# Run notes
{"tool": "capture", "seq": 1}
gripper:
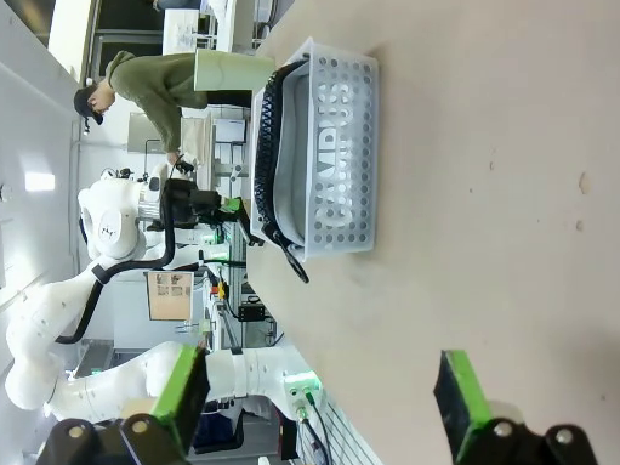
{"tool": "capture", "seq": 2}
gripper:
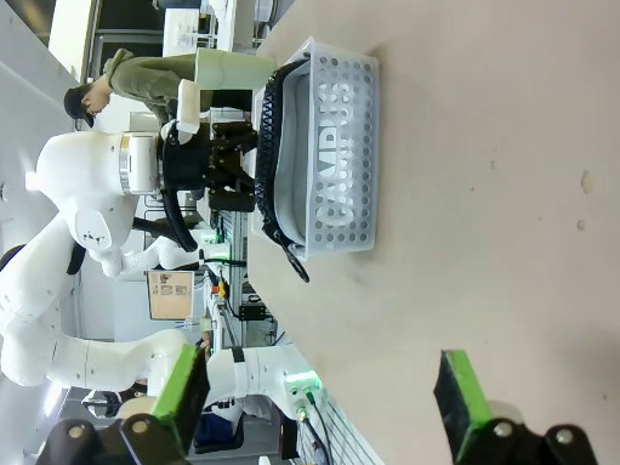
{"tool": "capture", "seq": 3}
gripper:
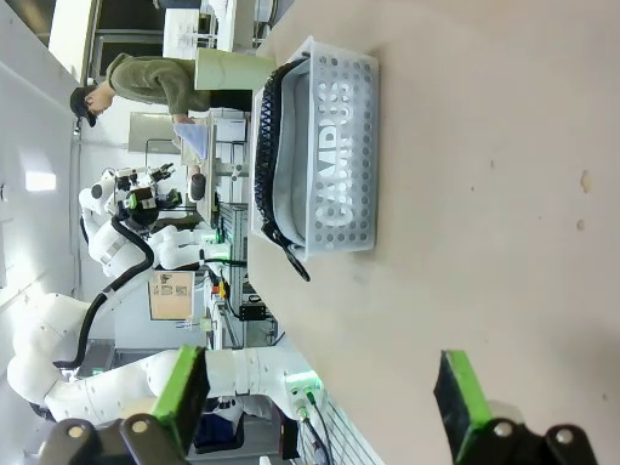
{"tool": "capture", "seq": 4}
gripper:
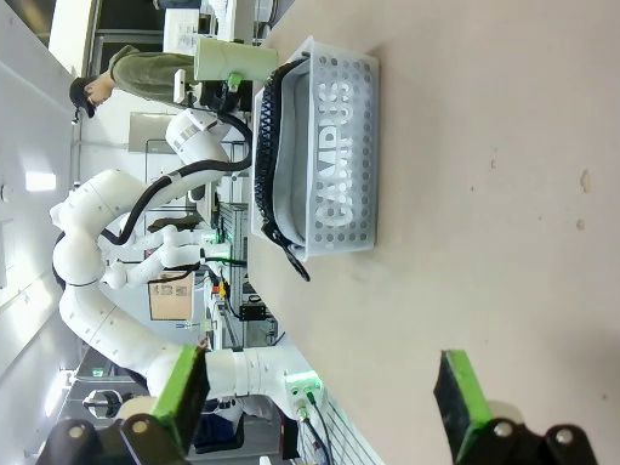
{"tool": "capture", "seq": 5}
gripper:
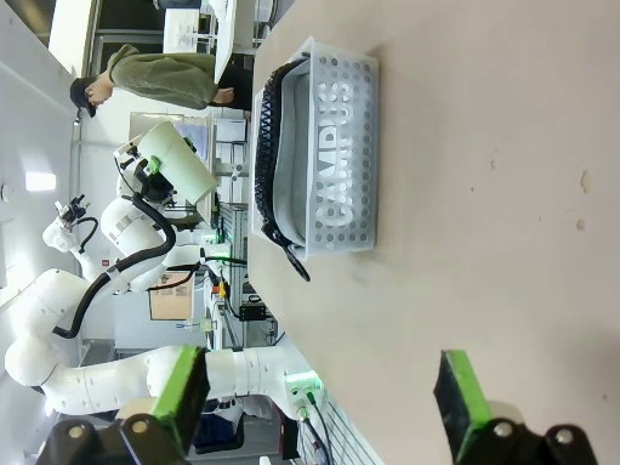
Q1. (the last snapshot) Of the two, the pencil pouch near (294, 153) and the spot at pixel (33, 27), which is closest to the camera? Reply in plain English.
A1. The pencil pouch near (294, 153) is nearer the lens.

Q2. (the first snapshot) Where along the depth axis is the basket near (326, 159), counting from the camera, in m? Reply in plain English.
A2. 0.43 m, roughly.

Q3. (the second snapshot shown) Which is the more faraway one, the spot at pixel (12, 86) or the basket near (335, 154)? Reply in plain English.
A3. The spot at pixel (12, 86) is deeper.

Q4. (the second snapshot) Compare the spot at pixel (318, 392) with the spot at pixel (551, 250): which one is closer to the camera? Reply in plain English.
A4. The nearer one is the spot at pixel (551, 250).

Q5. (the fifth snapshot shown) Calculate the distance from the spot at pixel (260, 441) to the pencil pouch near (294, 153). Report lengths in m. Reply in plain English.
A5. It's about 2.91 m.

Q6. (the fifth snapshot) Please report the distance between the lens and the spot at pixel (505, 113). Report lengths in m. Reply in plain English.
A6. 0.25 m from the camera.

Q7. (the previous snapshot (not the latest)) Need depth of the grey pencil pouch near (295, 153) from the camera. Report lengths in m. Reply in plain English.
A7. The depth is 0.44 m.

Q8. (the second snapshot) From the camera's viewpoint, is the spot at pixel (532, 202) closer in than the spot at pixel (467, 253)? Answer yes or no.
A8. yes

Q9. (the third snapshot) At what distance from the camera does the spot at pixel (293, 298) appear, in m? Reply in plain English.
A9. Estimated at 0.73 m.

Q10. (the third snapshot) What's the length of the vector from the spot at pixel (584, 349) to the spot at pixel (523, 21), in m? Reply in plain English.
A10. About 0.19 m apart.

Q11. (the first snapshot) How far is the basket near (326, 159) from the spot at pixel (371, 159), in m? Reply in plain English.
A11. ~0.05 m

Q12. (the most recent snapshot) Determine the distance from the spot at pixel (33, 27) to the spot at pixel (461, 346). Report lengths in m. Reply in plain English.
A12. Looks like 5.43 m.

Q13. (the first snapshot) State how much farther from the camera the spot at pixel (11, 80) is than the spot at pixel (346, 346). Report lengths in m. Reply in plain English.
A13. 2.24 m behind.

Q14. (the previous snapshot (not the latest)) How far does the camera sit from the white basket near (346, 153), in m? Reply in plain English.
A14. It's roughly 0.42 m from the lens.

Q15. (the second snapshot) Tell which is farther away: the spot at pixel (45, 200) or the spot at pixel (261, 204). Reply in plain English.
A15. The spot at pixel (45, 200), by depth.

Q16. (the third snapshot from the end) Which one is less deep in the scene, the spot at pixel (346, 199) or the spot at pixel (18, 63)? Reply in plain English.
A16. Going with the spot at pixel (346, 199).

